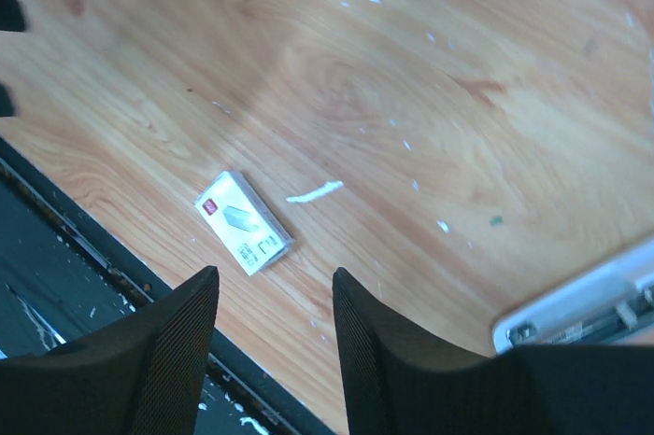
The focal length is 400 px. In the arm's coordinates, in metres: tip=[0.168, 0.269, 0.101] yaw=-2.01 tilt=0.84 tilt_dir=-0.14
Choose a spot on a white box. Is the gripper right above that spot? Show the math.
White box: at (234, 212)
Spot straight below the gripper: (328, 245)
Gap right in the picture ≈ -0.050 m
Gap up in the picture ≈ 0.020 m
Picture right, in the arm's axes = (cos(yaw), sin(yaw)) = (cos(-2.01), sin(-2.01)) = (-0.425, -0.905)
Picture up, in the arm's axes = (-sin(yaw), cos(yaw)) = (0.905, -0.425)
Move = gap right × picture right + gap up × picture up = -0.050 × (-0.425, -0.905) + 0.020 × (0.905, -0.425) = (0.039, 0.037) m
Goal = tip + move = (0.168, 0.269) + (0.039, 0.037) = (0.207, 0.306) m
Length of the move = √(0.039² + 0.037²) = 0.054 m
Lined up (within 0.02 m)? 0.054 ≥ 0.02, so no
